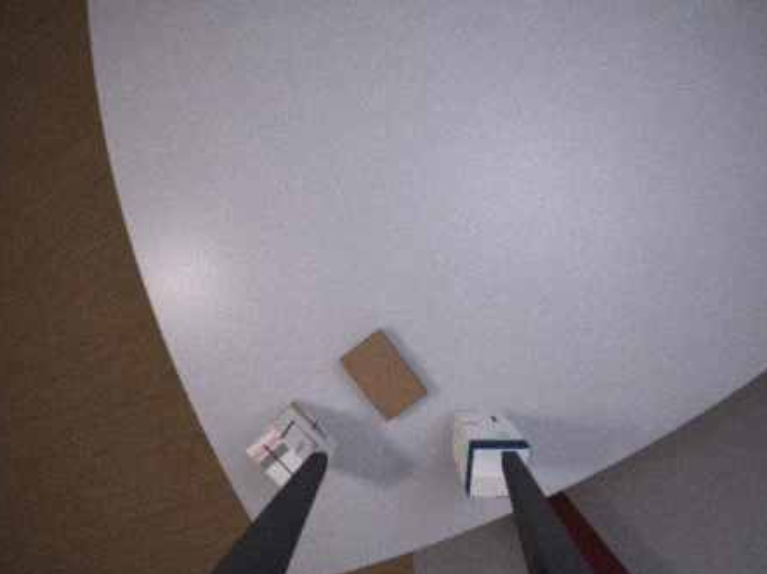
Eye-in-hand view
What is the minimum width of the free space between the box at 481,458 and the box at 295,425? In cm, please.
approximately 8.6 cm
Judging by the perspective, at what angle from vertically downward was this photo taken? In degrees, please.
approximately 2 degrees
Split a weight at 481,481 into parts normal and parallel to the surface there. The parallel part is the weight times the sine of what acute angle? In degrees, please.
approximately 0 degrees
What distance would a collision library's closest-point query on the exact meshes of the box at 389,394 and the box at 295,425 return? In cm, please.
approximately 4.3 cm
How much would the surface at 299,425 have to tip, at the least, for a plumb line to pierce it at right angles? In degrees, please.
approximately 90 degrees
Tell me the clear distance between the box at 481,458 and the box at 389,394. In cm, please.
approximately 2.5 cm
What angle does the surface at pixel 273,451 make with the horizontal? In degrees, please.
approximately 0 degrees
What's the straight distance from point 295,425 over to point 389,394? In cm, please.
approximately 6.9 cm
